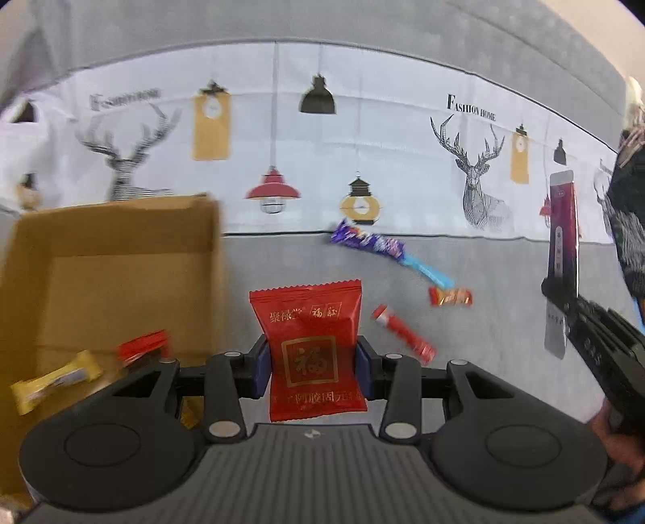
Question: Q: distance between the small red candy at (450, 297) and pixel (462, 367), in cm?
Answer: 36.7 cm

Question: Compute the depth of the small red candy at (450, 297) in camera coordinates. Give it in cm.
Answer: 42.0 cm

Question: what depth is the red bar at (143, 347) at
Give it in cm.
Answer: 29.2 cm

Question: Identify whichever of the open cardboard box at (101, 258) and the red snack packet at (313, 343) lies farther from the camera.
Answer: The open cardboard box

Question: distance from pixel (313, 397) to the red stick at (405, 333), in cm?
Answer: 27.4 cm

